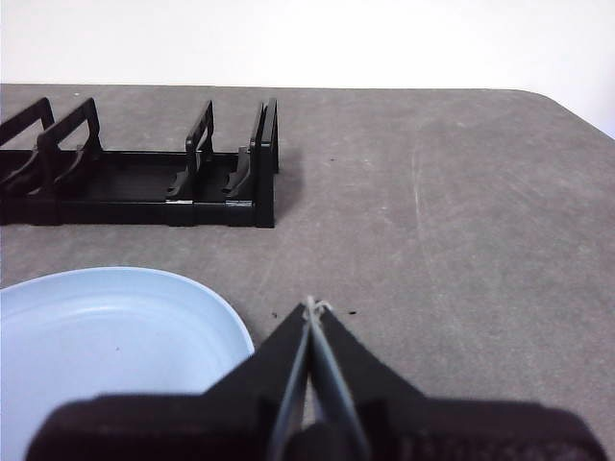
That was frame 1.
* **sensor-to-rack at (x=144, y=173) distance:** 43.7 cm
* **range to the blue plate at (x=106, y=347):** 26.4 cm
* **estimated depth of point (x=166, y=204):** 36.7 cm
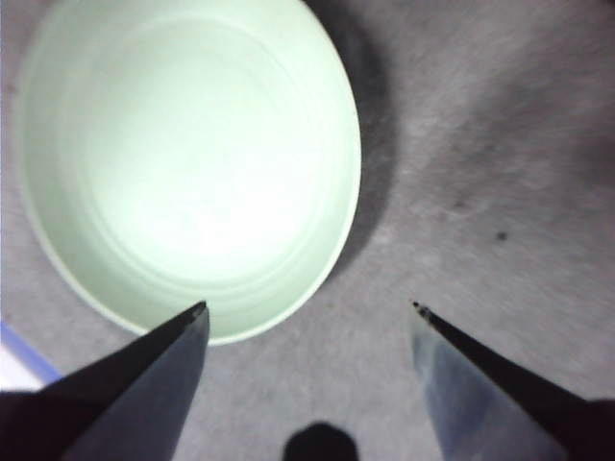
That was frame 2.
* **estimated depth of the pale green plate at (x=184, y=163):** 24.3 cm
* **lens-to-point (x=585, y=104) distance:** 18.5 cm
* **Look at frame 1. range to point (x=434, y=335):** 28.1 cm
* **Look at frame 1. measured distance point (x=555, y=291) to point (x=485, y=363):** 9.8 cm
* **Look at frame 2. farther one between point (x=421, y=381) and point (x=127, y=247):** Point (x=127, y=247)
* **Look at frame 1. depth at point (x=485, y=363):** 26.3 cm
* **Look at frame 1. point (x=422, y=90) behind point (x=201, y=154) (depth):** 31.1 cm
